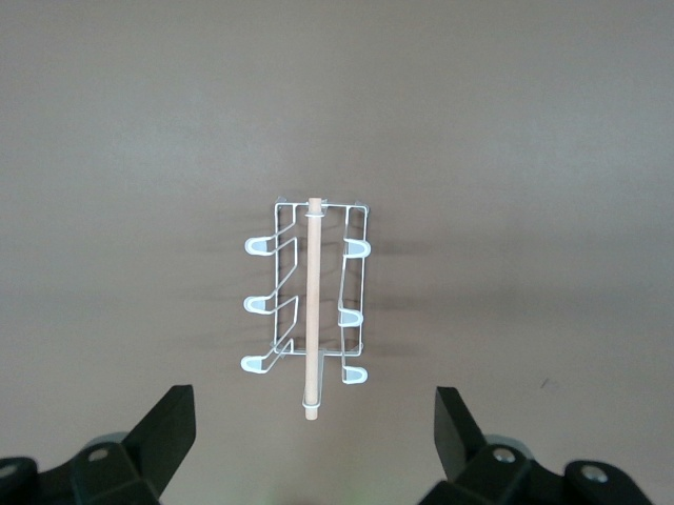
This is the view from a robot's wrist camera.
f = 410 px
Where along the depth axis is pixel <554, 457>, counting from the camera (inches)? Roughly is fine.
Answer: 26
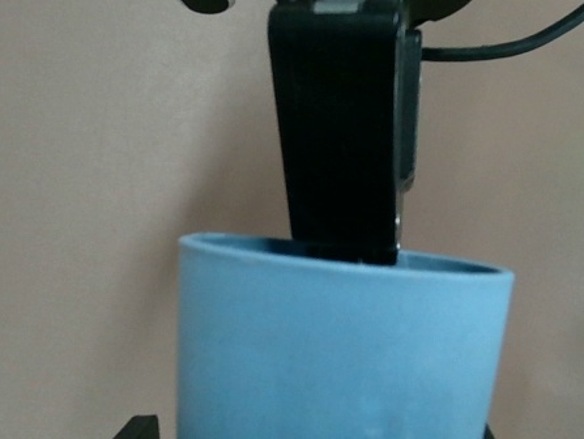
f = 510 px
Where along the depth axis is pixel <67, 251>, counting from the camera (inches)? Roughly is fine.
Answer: 17
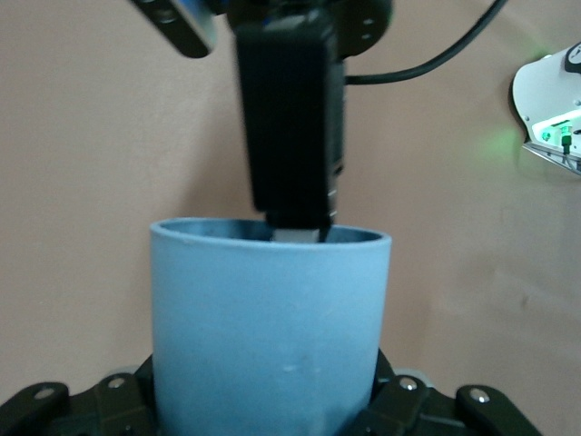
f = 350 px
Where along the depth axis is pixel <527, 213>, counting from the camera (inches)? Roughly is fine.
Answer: 25
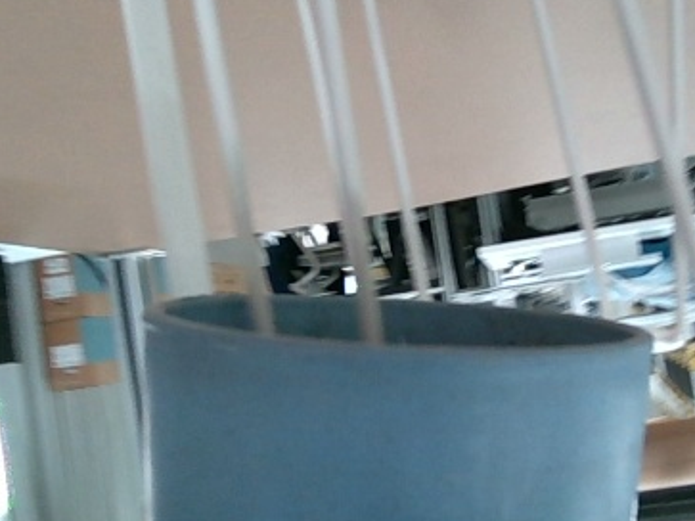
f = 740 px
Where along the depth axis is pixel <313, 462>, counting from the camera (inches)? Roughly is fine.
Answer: 3
